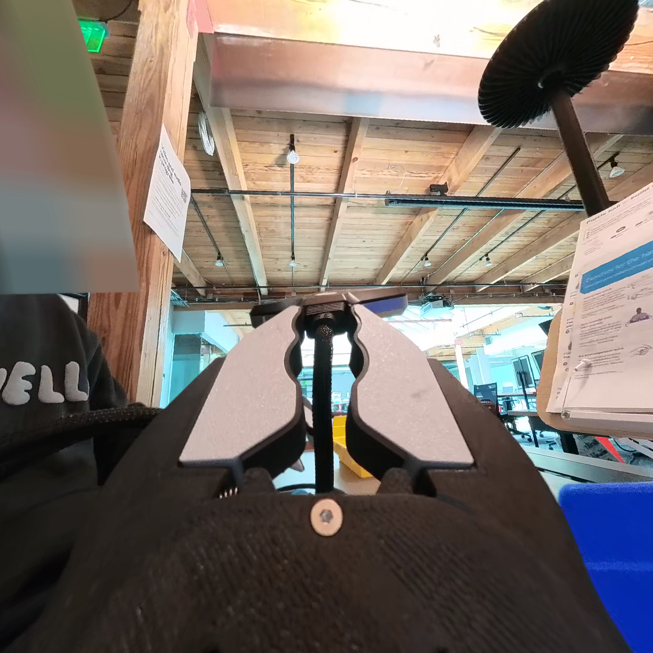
- how far is the surface at column 334, row 325 from the surface at column 205, row 89 in real life
- The distance separating the surface at column 205, row 89 and the surface at column 334, row 325 is roughly 8.2 feet.
- Looking at this photo, what's the depth of the surface at column 334, row 325?
- In camera coordinates, the surface at column 334, row 325 has a depth of 0.4 feet.
- Depth of the surface at column 205, row 89 from the viewer?
- The estimated depth of the surface at column 205, row 89 from the camera is 6.1 feet.
- Say the depth of the surface at column 533, row 132.
- The range from the camera to the surface at column 533, row 132 is 9.4 feet.
